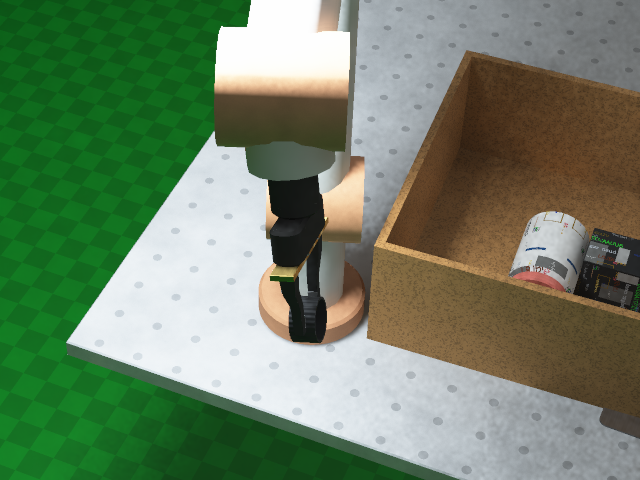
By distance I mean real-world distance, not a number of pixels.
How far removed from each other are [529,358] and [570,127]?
0.394 m

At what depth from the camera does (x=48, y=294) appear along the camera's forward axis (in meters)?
2.954

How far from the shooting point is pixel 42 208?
3129 millimetres

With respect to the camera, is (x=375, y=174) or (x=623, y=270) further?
(x=375, y=174)

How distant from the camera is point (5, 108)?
335.7cm

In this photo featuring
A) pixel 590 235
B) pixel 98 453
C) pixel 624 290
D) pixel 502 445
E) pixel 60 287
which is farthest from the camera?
pixel 60 287

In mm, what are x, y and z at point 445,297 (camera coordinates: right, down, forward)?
(150, 69, 1704)

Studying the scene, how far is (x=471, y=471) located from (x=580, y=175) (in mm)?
537

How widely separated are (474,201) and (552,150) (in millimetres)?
135

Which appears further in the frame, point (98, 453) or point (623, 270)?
point (98, 453)

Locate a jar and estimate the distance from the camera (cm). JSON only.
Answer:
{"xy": [551, 251], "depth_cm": 180.2}

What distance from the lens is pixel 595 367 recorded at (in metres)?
1.696

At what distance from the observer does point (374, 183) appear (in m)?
2.007

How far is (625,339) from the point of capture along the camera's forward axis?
1.646 m

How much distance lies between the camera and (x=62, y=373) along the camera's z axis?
281.0cm

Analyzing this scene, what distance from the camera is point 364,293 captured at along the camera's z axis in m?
1.819

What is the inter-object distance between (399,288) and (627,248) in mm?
316

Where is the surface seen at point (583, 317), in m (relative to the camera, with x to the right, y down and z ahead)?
(0.305, 0.090, 1.645)
